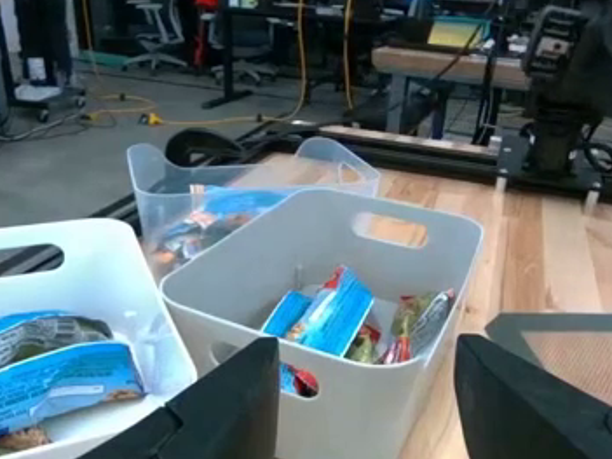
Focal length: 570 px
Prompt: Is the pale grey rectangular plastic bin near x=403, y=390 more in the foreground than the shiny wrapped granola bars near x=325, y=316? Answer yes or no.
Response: yes

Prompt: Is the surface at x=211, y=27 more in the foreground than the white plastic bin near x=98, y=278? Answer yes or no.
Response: no

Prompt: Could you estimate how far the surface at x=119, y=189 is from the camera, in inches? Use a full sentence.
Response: The z-distance from the camera to the surface at x=119, y=189 is 115.2 in.

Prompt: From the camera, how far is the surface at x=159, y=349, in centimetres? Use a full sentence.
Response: In this image, the depth of the surface at x=159, y=349 is roughly 28.4 cm.

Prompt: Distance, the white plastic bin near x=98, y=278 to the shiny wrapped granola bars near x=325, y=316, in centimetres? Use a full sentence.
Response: The actual distance between the white plastic bin near x=98, y=278 and the shiny wrapped granola bars near x=325, y=316 is close to 14.8 cm.

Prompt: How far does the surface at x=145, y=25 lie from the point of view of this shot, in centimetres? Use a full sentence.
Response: The surface at x=145, y=25 sits 560.9 cm from the camera.

